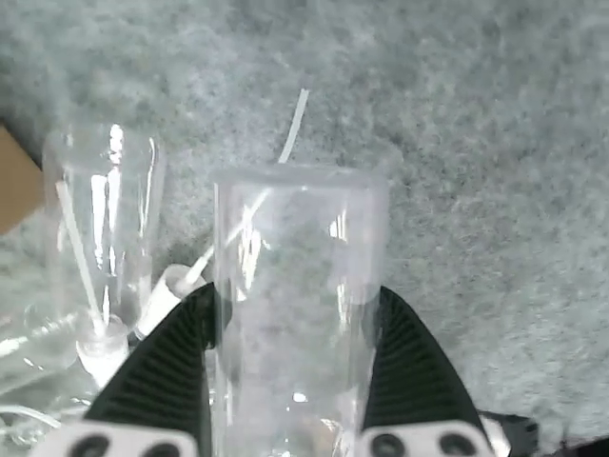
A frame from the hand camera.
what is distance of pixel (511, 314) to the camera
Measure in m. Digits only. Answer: 0.229
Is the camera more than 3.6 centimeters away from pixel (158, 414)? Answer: yes
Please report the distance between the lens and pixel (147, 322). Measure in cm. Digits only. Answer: 22.2
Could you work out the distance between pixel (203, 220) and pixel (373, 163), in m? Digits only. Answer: 0.083
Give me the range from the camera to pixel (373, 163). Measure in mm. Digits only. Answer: 187
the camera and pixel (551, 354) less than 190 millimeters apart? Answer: no
